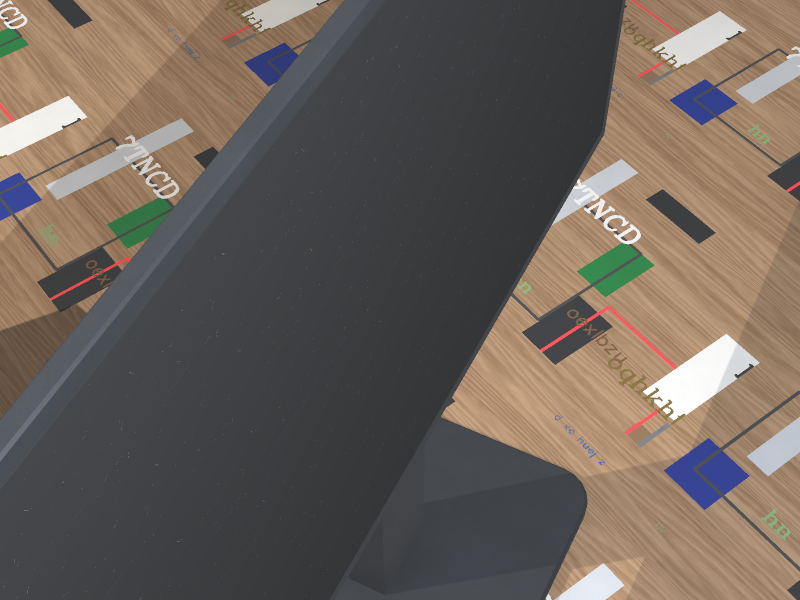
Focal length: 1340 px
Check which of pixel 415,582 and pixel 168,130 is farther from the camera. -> Pixel 168,130.
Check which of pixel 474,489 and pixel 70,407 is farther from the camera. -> Pixel 474,489.
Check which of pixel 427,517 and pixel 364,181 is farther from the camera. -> Pixel 427,517.
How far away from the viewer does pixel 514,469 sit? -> Roughly 0.901 metres.
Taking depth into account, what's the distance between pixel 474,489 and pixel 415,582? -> Roughly 0.078 metres.
